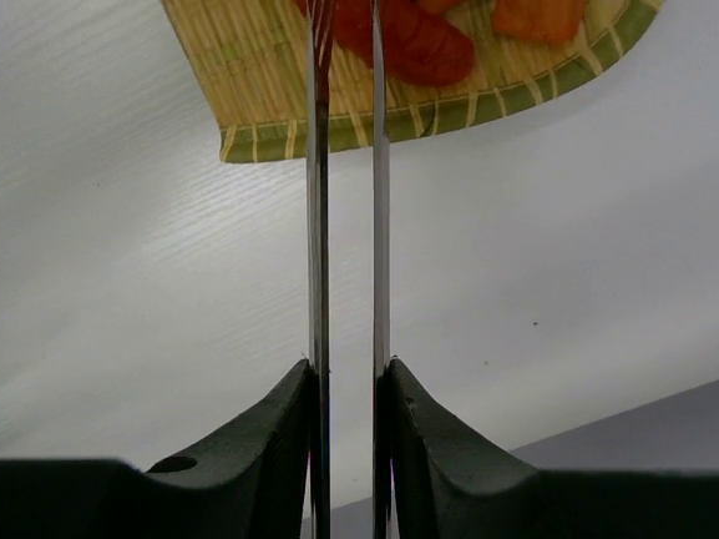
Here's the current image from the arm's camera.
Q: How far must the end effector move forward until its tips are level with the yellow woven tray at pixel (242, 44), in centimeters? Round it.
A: Around 14 cm.
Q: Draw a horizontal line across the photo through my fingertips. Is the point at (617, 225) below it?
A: No.
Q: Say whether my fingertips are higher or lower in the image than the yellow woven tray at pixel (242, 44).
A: Lower.
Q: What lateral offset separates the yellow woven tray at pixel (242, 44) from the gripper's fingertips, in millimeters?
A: 46 mm to the left.
